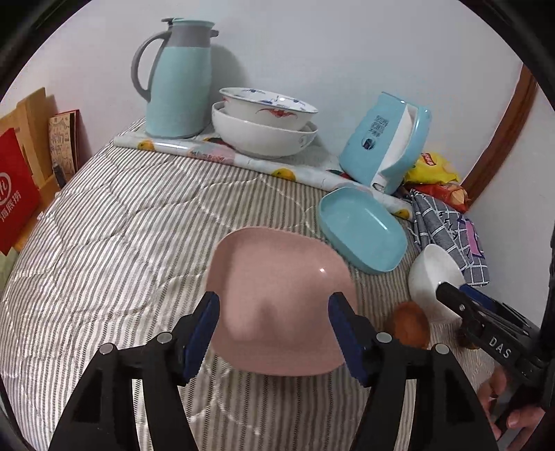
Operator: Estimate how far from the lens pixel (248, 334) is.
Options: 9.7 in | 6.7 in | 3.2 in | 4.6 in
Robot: 6.7 in
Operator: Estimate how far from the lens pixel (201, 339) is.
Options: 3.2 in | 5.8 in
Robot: 3.2 in
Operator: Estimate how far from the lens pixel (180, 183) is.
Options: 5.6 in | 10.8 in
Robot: 10.8 in
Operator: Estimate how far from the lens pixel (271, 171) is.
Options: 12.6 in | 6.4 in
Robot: 12.6 in
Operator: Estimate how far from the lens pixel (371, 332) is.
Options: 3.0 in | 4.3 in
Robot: 3.0 in
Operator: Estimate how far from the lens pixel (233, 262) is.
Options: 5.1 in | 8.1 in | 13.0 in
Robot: 8.1 in
